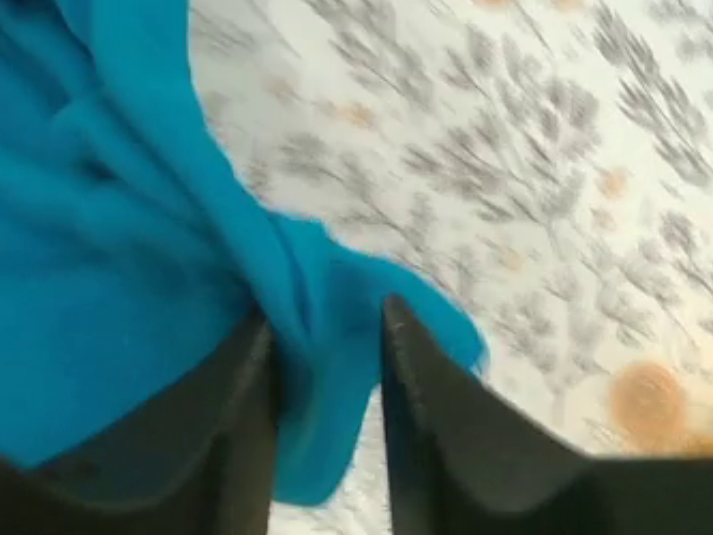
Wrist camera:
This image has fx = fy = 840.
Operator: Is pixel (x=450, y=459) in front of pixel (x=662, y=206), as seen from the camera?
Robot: yes
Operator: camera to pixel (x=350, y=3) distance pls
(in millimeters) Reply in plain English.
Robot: Its depth is about 402 millimetres.
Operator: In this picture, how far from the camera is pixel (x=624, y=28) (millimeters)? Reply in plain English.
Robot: Estimated at 428 millimetres.
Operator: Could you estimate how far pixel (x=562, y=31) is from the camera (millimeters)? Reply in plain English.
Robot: About 421 millimetres from the camera.
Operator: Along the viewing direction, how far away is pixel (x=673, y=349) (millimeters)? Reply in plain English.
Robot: Close to 413 millimetres.
